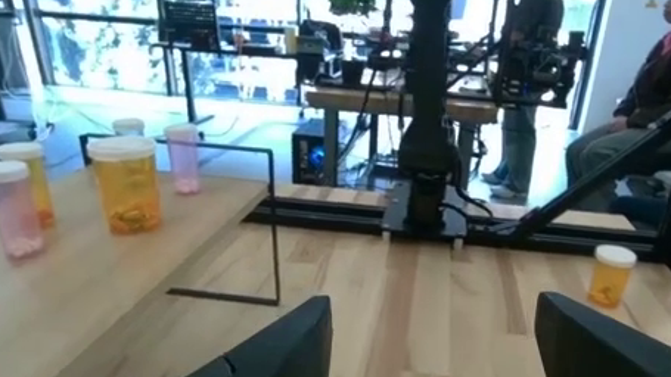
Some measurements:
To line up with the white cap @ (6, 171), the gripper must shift left.
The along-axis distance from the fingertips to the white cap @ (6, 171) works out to 19.8 cm.
